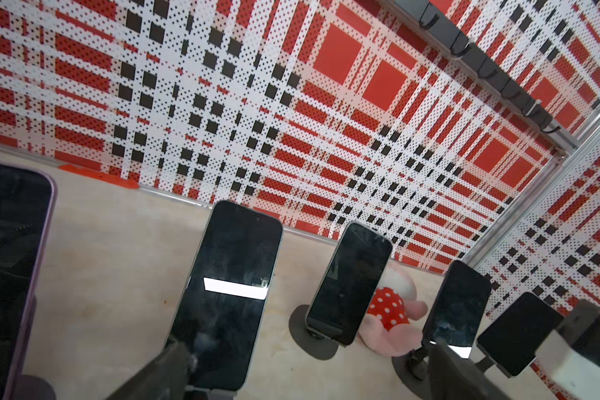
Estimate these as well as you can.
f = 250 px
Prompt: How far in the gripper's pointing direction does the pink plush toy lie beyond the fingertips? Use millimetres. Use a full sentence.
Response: Ignoring sideways offset, the pink plush toy is ahead of the fingertips along the gripper's pointing direction by 227 millimetres.

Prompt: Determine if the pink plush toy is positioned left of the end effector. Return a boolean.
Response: False

